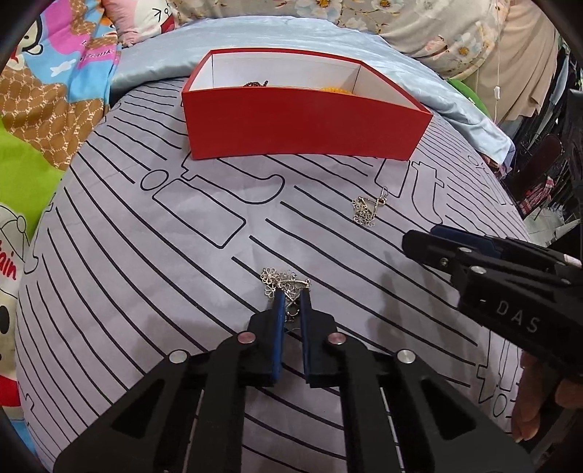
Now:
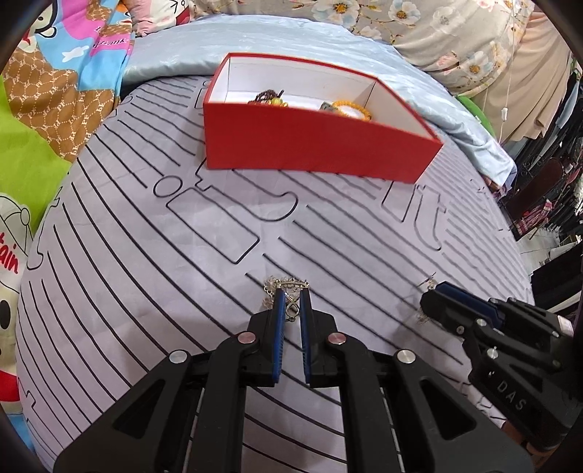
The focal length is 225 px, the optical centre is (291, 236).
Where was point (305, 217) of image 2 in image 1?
[294, 197]
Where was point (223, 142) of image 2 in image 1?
[205, 130]
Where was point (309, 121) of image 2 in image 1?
[289, 100]
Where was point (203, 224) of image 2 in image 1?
[189, 211]
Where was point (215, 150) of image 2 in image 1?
[199, 140]
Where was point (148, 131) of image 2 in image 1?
[136, 131]
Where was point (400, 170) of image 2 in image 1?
[392, 146]
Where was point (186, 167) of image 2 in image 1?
[172, 161]
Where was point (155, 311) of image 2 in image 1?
[142, 302]
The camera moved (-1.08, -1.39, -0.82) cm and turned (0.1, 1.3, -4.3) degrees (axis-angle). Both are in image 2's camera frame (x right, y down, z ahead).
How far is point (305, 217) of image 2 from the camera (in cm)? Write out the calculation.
Same point in image 1: (294, 197)
Lens distortion: small
Corrected for the turn = (294, 197) rotated by (-0.1, -1.3, 4.3) degrees = (292, 198)
Disparity in y = 198 - 217 = -19 px
Pixels from centre = 198 - 236 = -38 px
Depth = (focal length · move down - pixels from centre · move ahead) / disparity = (225 · (-1.39) - (-38) · (-0.82)) / (-19) = (-312.75 - 31.16) / (-19) = -343.91 / (-19) = 18.1 cm
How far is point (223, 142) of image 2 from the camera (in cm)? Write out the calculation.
Same point in image 1: (205, 130)
Lens distortion: too large to triangulate
Estimated depth ≈ 16.0 cm
